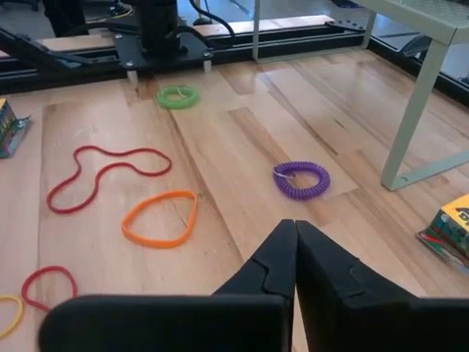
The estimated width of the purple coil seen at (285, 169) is 0.054 meters.
